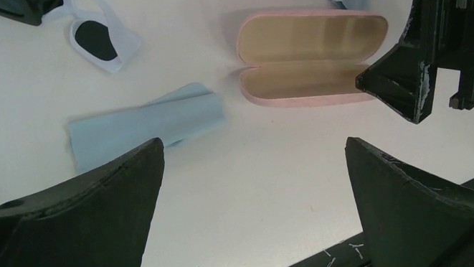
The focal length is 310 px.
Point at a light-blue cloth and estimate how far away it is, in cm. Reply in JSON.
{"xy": [179, 116], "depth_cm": 29.8}
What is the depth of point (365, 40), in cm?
32.7
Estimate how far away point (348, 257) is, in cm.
30.0
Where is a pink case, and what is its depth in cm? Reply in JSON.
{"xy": [304, 48], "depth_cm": 32.5}
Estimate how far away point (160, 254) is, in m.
0.27
